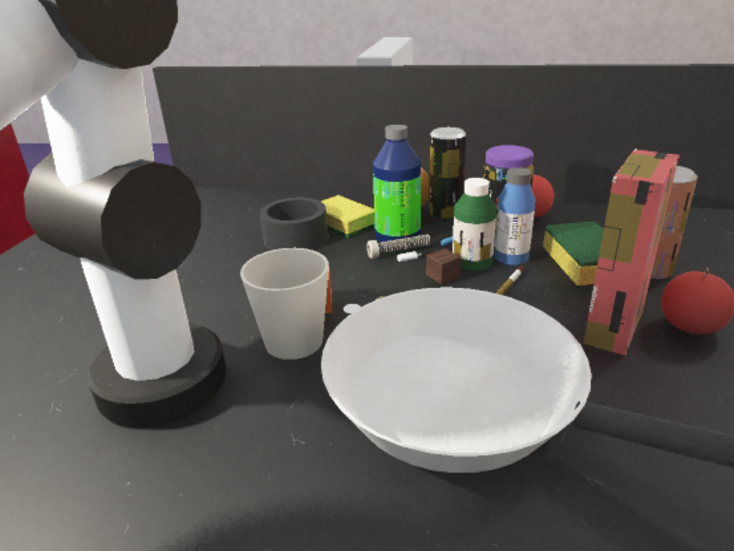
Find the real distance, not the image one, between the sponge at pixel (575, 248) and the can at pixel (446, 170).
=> approximately 23.0 centimeters
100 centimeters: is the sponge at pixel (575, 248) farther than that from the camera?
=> no
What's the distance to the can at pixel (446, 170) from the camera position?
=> approximately 84.3 centimeters
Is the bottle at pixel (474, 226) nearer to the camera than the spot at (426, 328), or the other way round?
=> the spot at (426, 328)
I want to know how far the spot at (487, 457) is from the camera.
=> approximately 42.1 centimeters
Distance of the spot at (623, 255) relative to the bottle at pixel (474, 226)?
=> approximately 21.3 centimeters
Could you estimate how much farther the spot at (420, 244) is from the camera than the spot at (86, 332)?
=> approximately 13.7 centimeters
